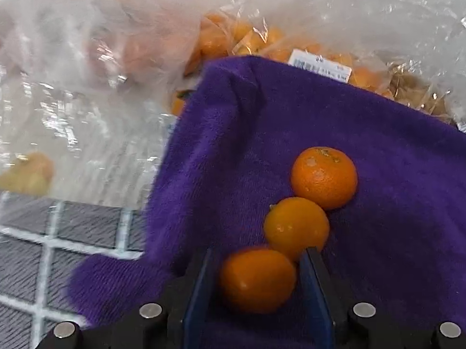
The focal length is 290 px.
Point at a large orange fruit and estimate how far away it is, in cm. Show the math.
Pixel: (323, 177)
Edges: (294, 161), (355, 191)
Size in pixels = sqrt((355 - 294)**2 + (191 - 161)**2) = 68 px
Physical size ~ 4.1 cm
Distance from the camera = focal length * physical size / size in pixels = 290 * 4.1 / 68 = 17.5 cm
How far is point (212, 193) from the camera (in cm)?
14.9
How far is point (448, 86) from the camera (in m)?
0.262
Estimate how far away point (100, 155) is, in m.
0.170
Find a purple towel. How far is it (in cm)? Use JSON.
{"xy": [419, 248], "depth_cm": 17.8}
